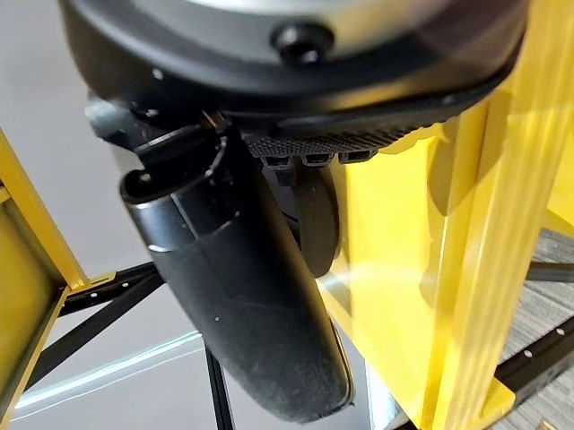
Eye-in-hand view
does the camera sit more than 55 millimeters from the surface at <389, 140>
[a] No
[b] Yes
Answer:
[b] Yes
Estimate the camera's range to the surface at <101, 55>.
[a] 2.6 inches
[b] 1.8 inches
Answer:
[b] 1.8 inches
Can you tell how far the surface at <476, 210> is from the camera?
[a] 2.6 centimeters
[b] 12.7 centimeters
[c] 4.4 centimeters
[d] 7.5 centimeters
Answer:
[b] 12.7 centimeters
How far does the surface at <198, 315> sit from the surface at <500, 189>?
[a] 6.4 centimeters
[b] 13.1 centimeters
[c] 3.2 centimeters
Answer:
[b] 13.1 centimeters
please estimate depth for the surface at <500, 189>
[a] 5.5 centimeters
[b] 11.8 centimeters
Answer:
[b] 11.8 centimeters
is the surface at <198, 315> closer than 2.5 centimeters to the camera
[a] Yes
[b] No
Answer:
[b] No
